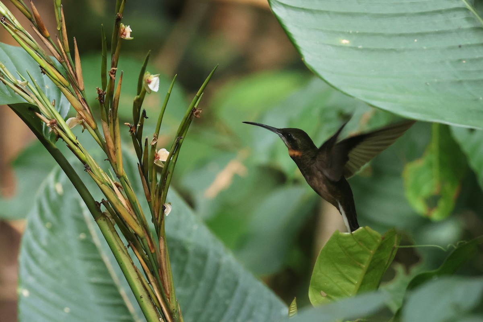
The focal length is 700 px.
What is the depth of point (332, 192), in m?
0.494
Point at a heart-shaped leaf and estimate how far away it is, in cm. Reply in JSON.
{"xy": [351, 263], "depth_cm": 41.2}
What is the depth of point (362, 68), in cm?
41.0
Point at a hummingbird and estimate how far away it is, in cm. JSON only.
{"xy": [337, 162], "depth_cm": 47.4}
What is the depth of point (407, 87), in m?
0.405
